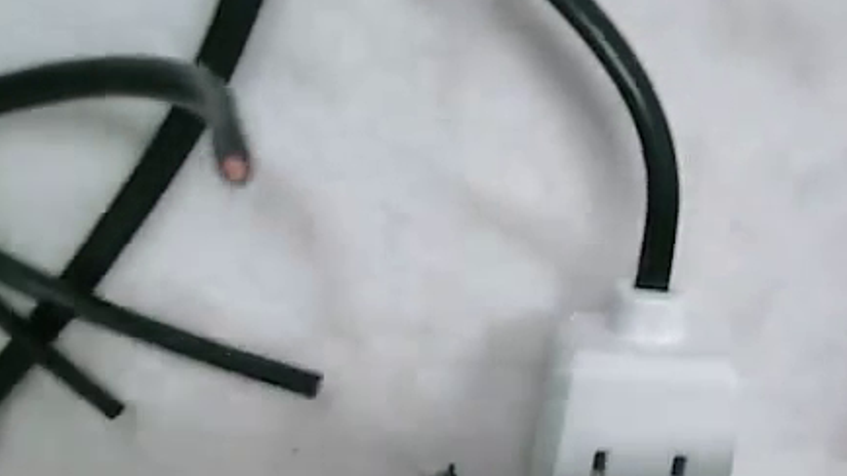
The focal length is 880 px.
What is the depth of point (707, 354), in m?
0.140
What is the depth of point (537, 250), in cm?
14.0
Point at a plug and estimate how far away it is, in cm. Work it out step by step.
Position in the image: (635, 439)
Edge pixels: (536, 439), (731, 467)
Size in the image = √((731 − 536)² + (467 − 439)²) = 197 px
Actual size ≈ 3.2 cm
Distance = focal length × actual size / size in the image = 880 × 3.2 / 197 = 14.3 cm
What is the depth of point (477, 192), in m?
0.136
